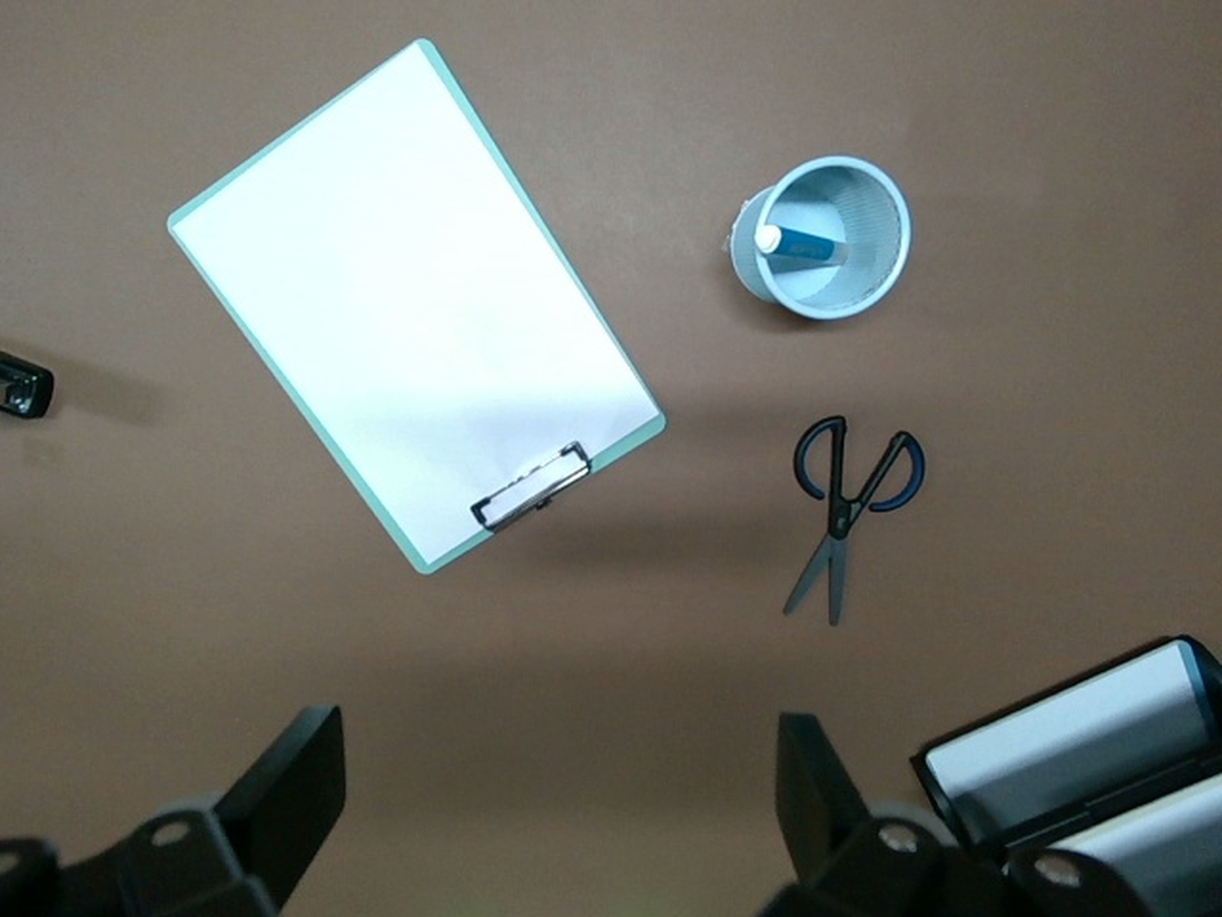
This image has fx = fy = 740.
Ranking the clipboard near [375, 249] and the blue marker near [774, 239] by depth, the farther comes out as the clipboard.
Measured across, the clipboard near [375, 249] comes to 0.219 metres.
